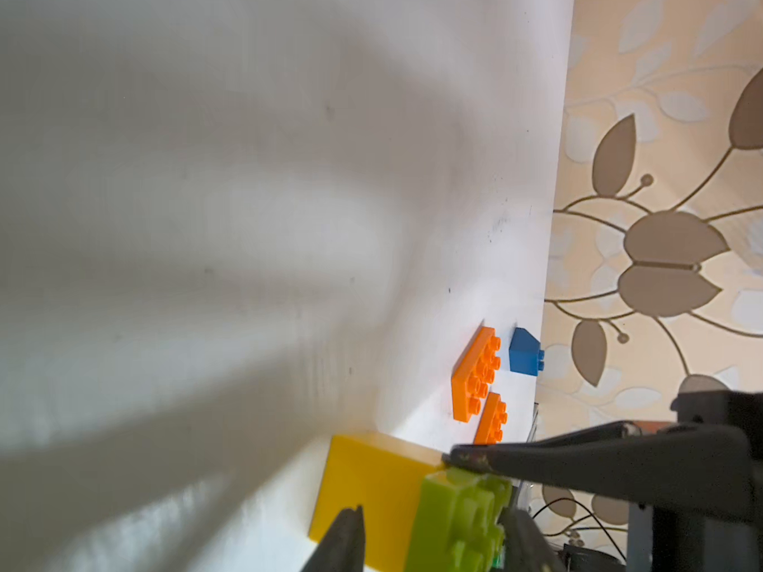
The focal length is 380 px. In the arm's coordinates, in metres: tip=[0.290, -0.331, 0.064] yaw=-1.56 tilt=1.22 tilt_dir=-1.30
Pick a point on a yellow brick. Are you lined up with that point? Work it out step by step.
Yellow brick: pixel (376, 466)
Where the gripper would land, going straight down: (432, 527)
Error right in the picture ≈ 0.014 m, ignoring height (the point only appears left of the landing spot because of the viewpoint)
Error up in the picture ≈ 0.002 m
Picture right, in the arm's axes = (cos(yaw), sin(yaw)) = (cos(-1.56), sin(-1.56)) = (0.011, -1.000)
Picture up, in the arm's axes = (-sin(yaw), cos(yaw)) = (1.000, 0.011)
Move = error right × picture right + error up × picture up = 0.014 × (0.011, -1.000) + 0.002 × (1.000, 0.011) = (0.002, -0.014) m
Goal = tip + move = (0.290, -0.331) + (0.002, -0.014) = (0.292, -0.345) m
Length of the move = √(0.002² + (-0.014)²) = 0.014 m
Lined up (within 0.02 m)? 0.014 < 0.02, so yes
